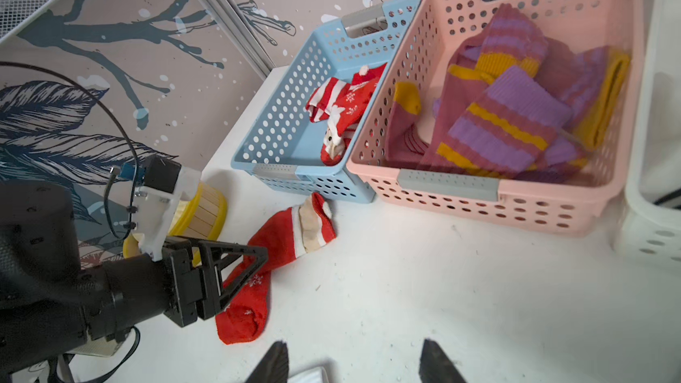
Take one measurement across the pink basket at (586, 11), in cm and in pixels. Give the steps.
Real size ≈ 22.4 cm
Opposite edges: (392, 64), (637, 101)
Size in pixels = √((637 - 392)² + (101 - 64)²) = 248 px
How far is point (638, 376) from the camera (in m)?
0.176
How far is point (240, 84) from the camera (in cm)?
72.4
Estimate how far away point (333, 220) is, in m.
0.362
